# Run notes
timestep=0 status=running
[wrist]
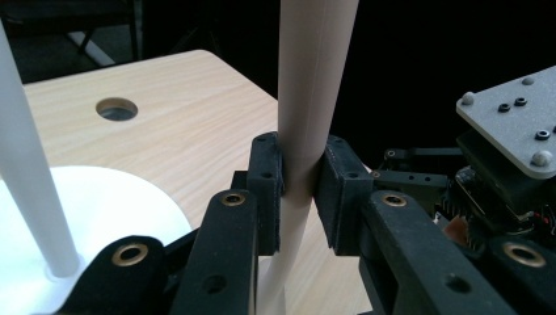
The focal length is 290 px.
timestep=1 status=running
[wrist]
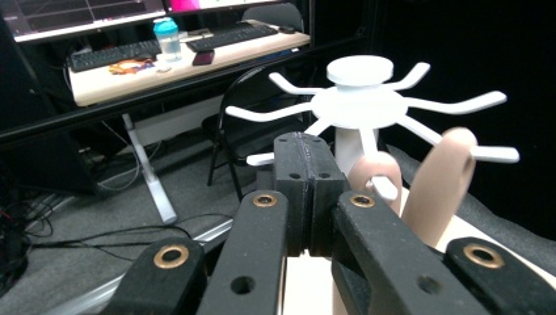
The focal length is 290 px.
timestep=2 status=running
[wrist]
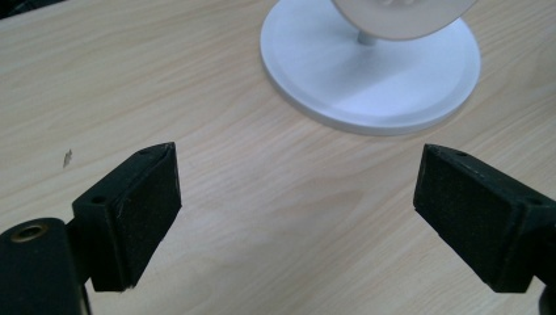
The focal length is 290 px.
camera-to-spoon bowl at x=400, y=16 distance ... 20.8 cm
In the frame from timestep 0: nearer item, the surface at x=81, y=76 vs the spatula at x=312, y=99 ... the spatula at x=312, y=99
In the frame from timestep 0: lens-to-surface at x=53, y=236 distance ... 18.4 cm
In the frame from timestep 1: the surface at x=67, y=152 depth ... 136.8 cm
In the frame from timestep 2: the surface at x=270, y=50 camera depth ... 27.2 cm
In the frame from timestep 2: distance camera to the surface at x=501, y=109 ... 25.0 cm
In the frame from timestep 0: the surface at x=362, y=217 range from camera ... 8.0 cm
